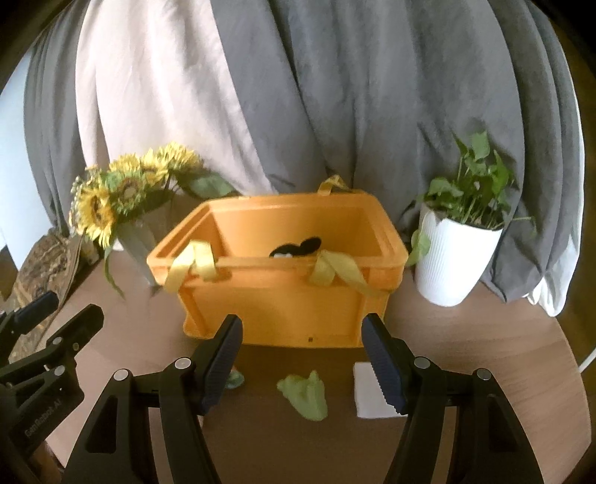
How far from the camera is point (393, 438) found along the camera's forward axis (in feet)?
0.567

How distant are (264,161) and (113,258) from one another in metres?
0.525

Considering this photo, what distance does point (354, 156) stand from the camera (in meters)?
0.387

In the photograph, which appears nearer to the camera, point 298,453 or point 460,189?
point 298,453

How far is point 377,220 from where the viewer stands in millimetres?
287

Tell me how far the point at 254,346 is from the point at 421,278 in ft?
0.902

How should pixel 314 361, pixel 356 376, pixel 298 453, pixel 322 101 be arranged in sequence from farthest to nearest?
pixel 322 101 > pixel 314 361 > pixel 356 376 > pixel 298 453

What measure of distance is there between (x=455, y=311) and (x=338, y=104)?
0.397 metres

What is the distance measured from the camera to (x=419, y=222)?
0.308 metres

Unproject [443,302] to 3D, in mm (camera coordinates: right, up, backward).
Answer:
(231, -77, -317)

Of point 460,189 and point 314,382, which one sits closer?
point 314,382

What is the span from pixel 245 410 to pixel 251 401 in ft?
0.045

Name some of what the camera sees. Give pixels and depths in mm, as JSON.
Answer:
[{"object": "orange bin", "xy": [283, 298], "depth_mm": 247}, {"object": "bench", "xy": [484, 354], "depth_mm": 231}, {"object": "black toy", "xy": [299, 250], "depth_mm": 336}]

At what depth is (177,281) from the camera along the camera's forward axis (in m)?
0.224

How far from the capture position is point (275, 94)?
305 mm

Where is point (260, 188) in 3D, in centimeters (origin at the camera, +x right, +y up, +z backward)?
(-8.8, 14.3, -46.7)

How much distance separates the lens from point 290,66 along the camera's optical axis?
0.291 metres

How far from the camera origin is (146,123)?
350 millimetres
